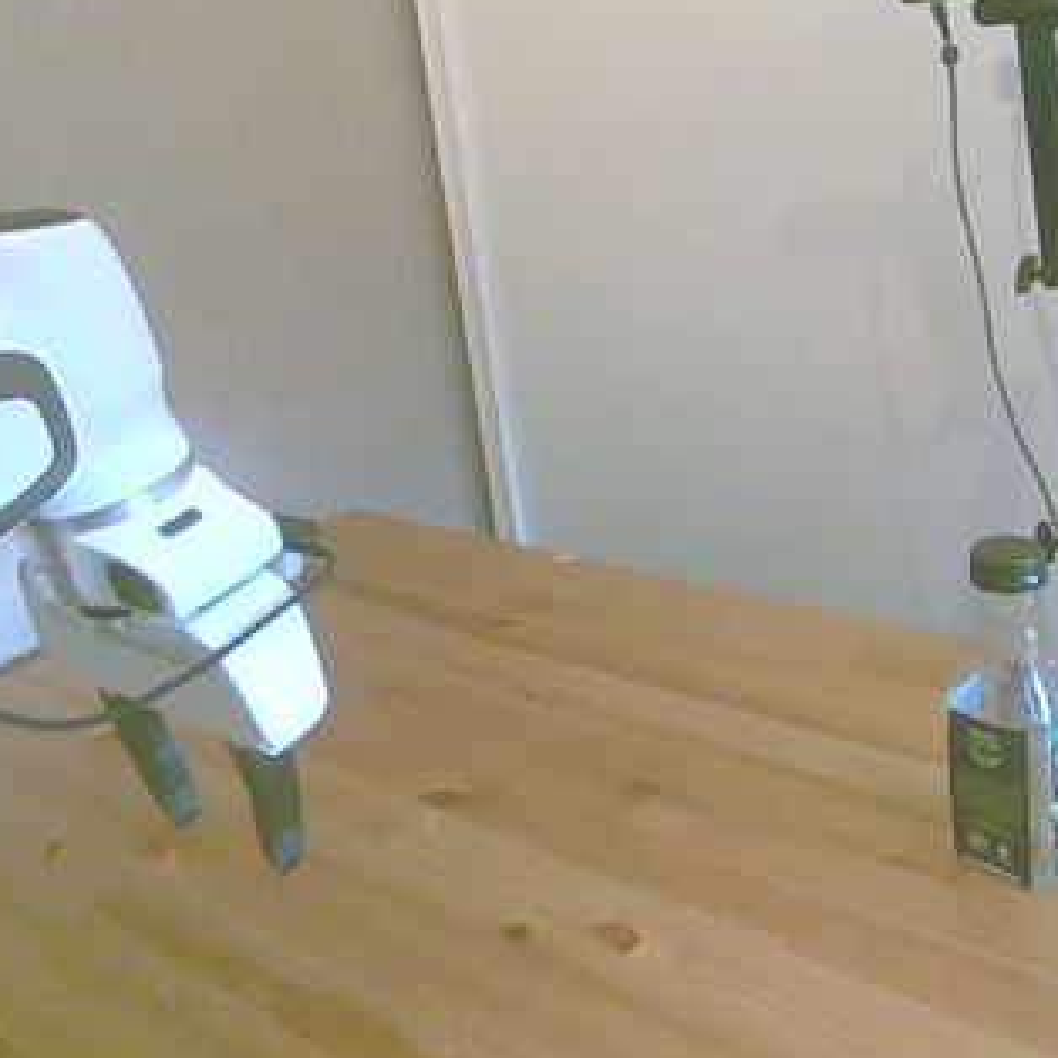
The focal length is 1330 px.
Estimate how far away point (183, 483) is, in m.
0.618
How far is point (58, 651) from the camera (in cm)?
70.8
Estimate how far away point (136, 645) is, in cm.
64.5
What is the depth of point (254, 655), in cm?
58.6
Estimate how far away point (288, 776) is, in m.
0.655
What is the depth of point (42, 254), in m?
0.563
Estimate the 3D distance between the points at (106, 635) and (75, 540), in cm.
8.8
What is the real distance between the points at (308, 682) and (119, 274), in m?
0.203
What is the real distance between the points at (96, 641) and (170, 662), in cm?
6.7
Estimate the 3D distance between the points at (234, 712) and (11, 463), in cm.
15.7
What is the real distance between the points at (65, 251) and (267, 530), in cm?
15.1
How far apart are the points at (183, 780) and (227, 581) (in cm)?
20.1
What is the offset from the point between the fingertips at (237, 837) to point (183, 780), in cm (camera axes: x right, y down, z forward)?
-3.4, -2.4, 1.9
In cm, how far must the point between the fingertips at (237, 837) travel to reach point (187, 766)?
4.9
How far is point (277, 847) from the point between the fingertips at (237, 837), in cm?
5.4
